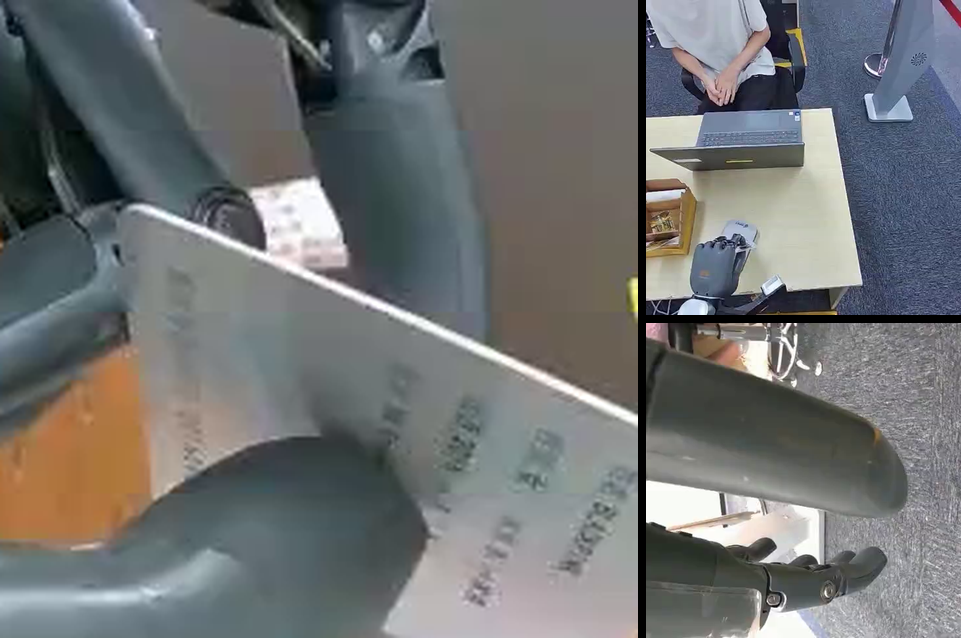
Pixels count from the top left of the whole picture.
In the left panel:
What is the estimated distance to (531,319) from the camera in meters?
0.34

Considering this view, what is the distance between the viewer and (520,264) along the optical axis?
1.077ft

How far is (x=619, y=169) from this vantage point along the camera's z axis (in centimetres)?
30.1

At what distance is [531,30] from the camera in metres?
0.30

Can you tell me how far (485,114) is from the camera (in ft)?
1.03
